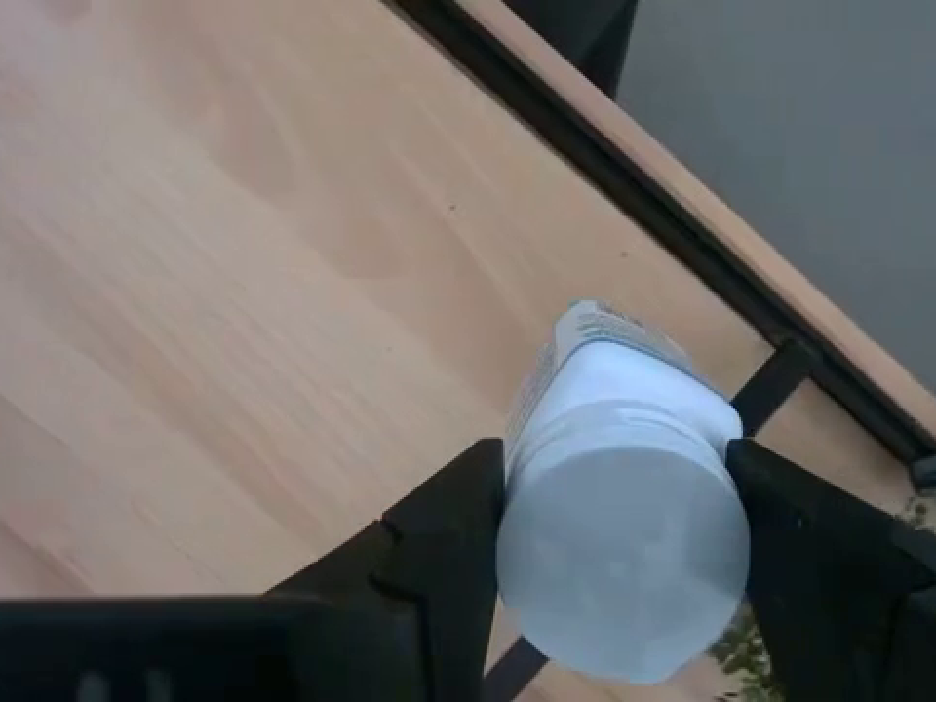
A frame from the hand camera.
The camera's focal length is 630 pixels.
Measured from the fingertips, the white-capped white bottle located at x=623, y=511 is 0.02 m away.
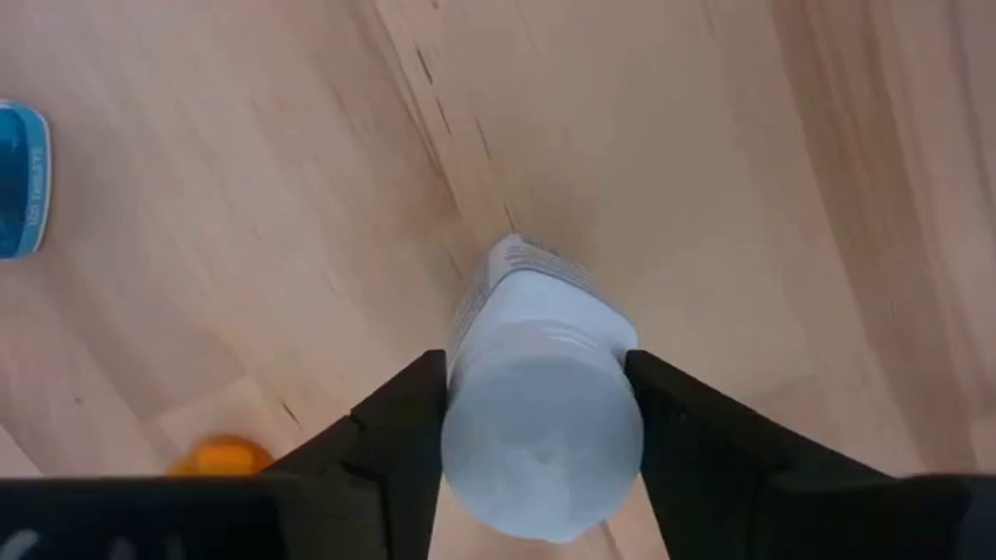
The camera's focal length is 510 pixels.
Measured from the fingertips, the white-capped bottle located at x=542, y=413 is 0.02 m away.
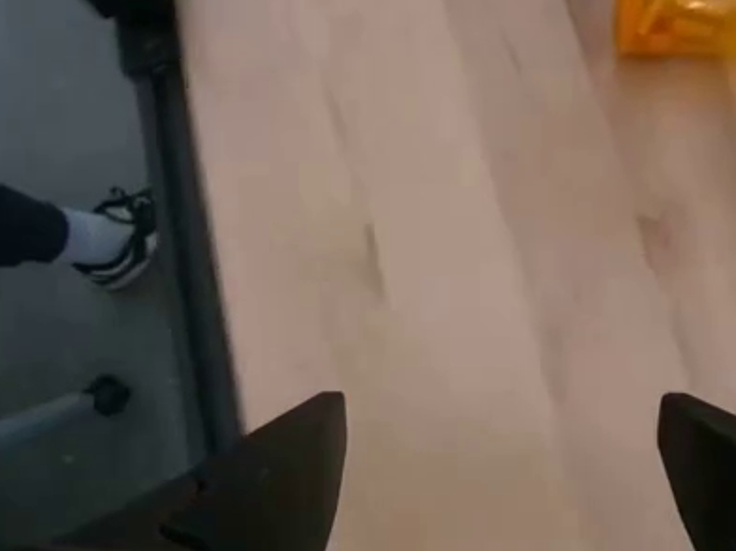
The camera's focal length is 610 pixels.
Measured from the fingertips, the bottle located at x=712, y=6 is 0.17 m away.
